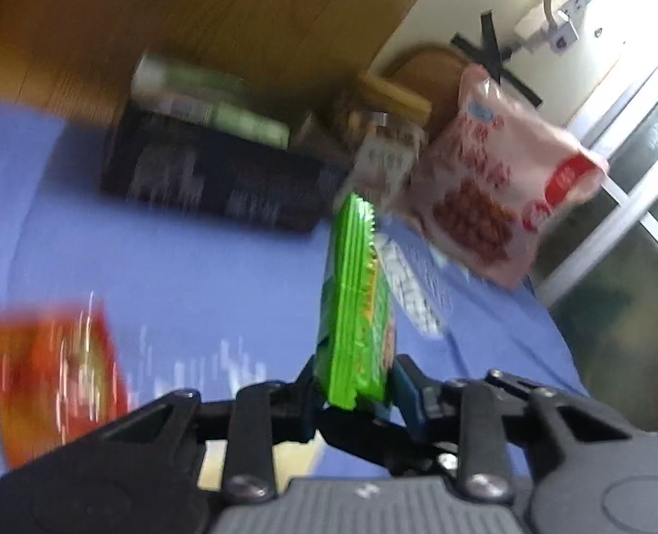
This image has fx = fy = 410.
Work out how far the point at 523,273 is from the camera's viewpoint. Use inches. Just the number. 20.5
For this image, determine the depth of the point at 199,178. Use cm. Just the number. 28.9
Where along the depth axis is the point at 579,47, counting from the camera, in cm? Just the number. 47.7
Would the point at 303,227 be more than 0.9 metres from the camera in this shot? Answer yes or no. No
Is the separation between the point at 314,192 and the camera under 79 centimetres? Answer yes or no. Yes
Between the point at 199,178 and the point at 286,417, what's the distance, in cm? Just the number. 23.4
